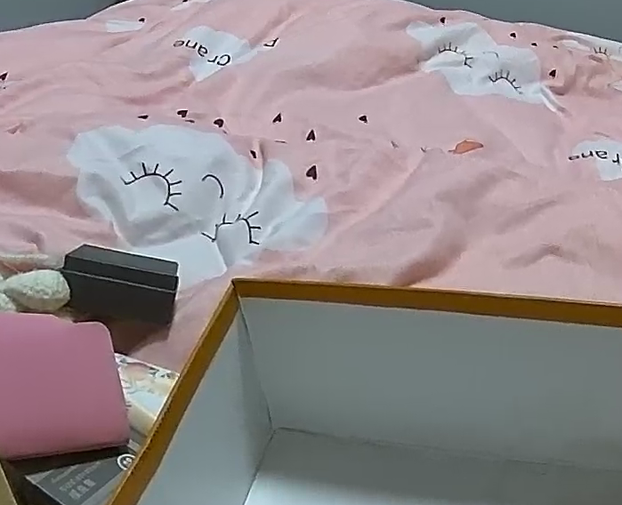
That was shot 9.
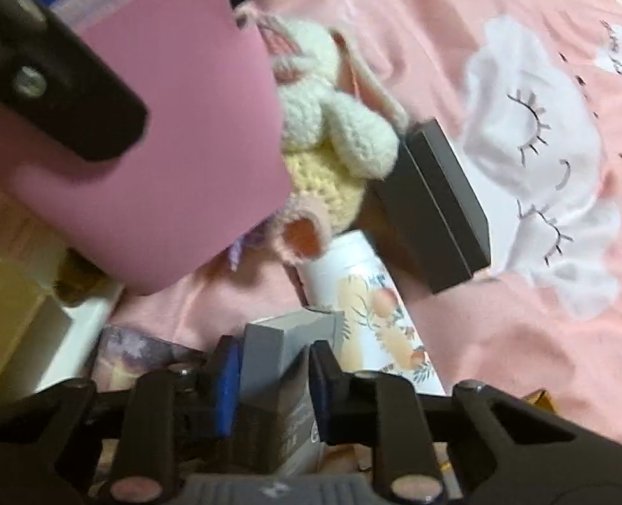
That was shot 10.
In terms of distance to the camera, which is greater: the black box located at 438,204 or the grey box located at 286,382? The black box
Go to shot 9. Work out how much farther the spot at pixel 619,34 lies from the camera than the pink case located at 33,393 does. 64.7 inches
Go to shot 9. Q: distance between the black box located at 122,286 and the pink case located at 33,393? 4.5 inches
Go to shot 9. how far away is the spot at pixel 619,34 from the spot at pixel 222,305 81.9 inches
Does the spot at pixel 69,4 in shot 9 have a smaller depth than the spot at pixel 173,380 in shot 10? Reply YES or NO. NO
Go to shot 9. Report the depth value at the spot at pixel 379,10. 36.6 inches
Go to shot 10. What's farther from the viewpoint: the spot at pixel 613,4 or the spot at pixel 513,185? The spot at pixel 613,4
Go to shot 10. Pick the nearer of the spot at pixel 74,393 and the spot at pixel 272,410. The spot at pixel 74,393
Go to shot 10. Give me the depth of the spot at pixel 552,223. 9.6 inches
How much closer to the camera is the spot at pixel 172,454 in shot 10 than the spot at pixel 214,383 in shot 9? 10.5 inches
